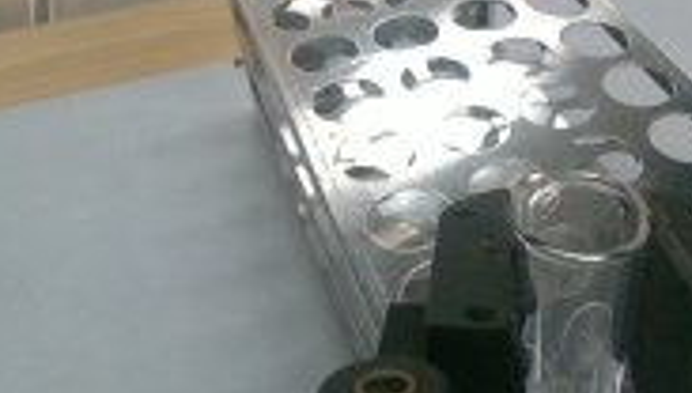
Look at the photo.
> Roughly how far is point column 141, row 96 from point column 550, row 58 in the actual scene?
roughly 19.4 centimetres
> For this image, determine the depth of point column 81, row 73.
roughly 41.1 centimetres
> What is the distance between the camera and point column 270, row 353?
roughly 24.9 centimetres
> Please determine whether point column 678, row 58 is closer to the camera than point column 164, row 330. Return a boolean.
false
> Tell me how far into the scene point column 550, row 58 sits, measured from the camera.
roughly 21.8 centimetres
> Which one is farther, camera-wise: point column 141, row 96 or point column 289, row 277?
point column 141, row 96
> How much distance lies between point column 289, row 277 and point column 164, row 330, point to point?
roughly 4.1 centimetres
